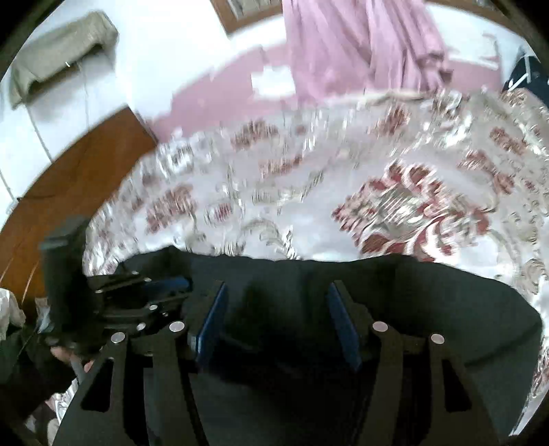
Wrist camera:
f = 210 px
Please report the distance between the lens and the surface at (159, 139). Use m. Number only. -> 1.288
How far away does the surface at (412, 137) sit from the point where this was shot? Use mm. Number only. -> 312
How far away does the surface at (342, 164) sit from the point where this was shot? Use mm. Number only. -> 304
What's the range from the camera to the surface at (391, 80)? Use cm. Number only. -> 56.9
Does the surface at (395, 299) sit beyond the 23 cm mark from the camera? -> no
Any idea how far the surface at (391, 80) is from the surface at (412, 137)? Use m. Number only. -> 0.519
